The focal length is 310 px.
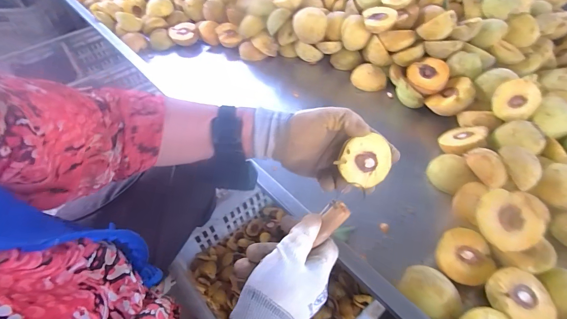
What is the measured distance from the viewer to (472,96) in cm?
55.1

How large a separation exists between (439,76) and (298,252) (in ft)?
1.492

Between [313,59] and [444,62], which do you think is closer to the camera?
[444,62]

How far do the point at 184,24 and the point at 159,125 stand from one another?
546 millimetres

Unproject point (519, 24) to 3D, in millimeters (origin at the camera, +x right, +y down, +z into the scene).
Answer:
(451, -258, 599)

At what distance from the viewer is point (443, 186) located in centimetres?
48.6

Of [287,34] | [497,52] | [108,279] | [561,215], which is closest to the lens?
[108,279]

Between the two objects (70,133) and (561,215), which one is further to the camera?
(561,215)

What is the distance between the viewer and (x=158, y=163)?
392mm

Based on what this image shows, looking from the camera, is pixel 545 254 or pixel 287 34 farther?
pixel 287 34

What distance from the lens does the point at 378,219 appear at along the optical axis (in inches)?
18.36

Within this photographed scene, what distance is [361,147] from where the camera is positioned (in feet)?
1.209

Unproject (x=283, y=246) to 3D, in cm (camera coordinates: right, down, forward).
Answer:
(0.0, 8.2, 29.6)

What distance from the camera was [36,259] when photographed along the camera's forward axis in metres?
0.211

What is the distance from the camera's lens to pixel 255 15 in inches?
29.04

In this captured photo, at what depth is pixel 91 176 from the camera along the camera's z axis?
1.110 feet

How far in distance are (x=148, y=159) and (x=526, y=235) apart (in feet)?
1.500

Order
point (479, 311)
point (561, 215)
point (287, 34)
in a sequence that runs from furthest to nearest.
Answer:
point (287, 34), point (561, 215), point (479, 311)

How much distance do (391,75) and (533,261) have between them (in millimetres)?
408

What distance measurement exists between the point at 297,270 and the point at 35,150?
0.772ft

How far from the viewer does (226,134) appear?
0.372 m

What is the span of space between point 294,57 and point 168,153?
475mm

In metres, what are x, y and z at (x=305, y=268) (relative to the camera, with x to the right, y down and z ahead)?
(0.020, 0.101, 0.290)
